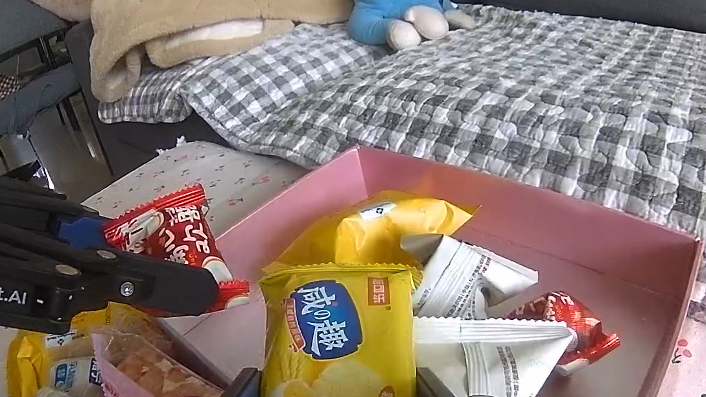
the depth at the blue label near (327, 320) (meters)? ~0.146m
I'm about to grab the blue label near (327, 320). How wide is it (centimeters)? ~1.9cm
